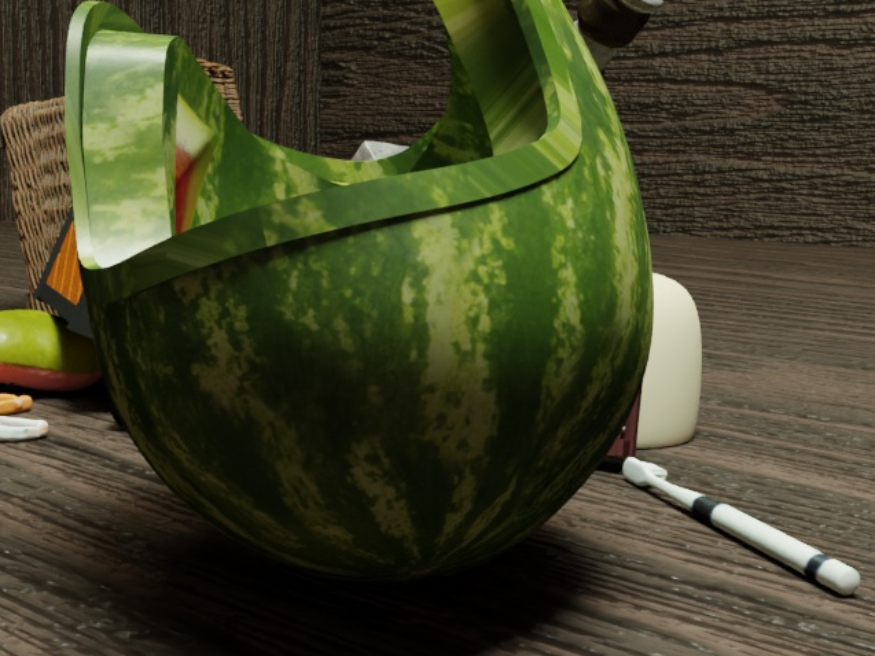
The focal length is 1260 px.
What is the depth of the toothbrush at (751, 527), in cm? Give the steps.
Edges: (620, 464), (857, 588)
Actual span parallel to the image plane ≈ 12.2 cm
Span in the image = sqrt((857 - 620)^2 + (588 - 464)^2) = 267 px
Distance = focal length * actual span / span in the image = 1260 * 12.2 / 267 = 57.6 cm
